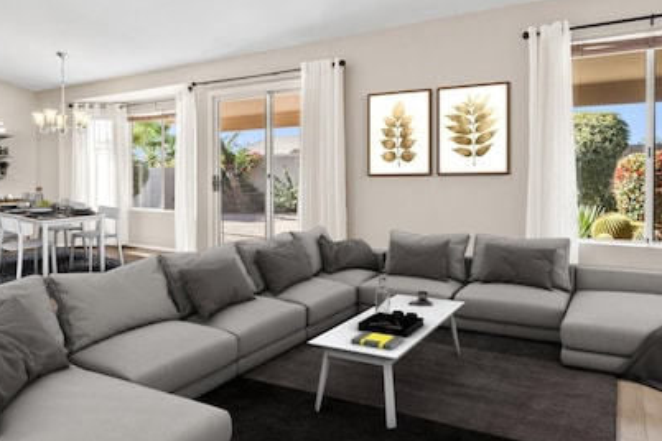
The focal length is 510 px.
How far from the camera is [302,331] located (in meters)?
3.69

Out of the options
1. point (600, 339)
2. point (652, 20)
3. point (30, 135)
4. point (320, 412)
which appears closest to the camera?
point (320, 412)

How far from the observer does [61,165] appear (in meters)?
8.77

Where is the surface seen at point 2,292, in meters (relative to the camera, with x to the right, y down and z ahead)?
(-1.56, 0.33, 2.44)

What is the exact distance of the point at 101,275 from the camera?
298 cm

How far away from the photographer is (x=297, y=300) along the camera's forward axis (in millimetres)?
3794

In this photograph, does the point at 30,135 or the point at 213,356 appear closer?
the point at 213,356

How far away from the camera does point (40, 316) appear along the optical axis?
2.46 metres

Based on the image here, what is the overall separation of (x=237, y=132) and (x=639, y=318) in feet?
16.9

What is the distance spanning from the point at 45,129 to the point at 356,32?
13.5ft

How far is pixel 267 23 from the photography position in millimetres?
5405

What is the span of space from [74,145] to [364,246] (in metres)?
6.03

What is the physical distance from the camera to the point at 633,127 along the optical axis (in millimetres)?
4430

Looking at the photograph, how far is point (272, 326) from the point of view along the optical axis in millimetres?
3350

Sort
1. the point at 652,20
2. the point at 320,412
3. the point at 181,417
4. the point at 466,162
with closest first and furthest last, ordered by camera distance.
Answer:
1. the point at 181,417
2. the point at 320,412
3. the point at 652,20
4. the point at 466,162

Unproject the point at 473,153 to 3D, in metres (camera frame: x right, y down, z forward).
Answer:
(1.39, -0.67, 5.04)

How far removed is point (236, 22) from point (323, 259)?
2775mm

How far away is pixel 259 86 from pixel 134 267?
3849 mm

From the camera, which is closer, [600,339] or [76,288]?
[76,288]

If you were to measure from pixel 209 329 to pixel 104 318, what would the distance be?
22.8 inches

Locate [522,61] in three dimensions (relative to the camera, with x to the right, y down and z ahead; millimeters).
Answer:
(1778, -1486, 4709)

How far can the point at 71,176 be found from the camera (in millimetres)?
8600

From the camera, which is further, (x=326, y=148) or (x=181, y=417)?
(x=326, y=148)
